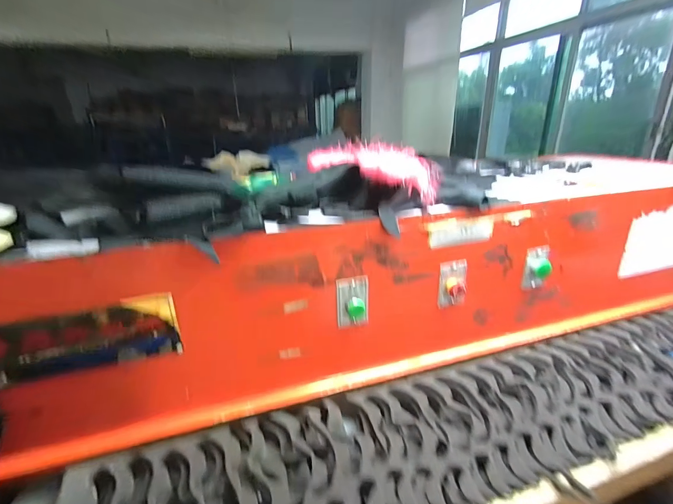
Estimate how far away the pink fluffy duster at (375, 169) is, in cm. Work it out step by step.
Edges: (310, 152), (438, 190)
True span ≈ 27.5 cm
Apparent span = √((438 - 310)² + (190 - 152)²) = 134 px
Focal length ≈ 340 px
Depth = focal length × true span / apparent span = 340 × 27.5 / 134 = 69.8 cm
